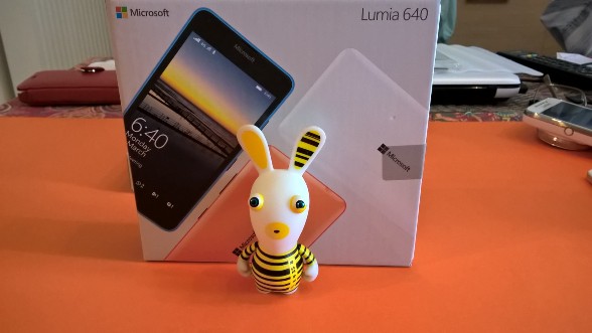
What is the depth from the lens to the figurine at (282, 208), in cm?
25.3
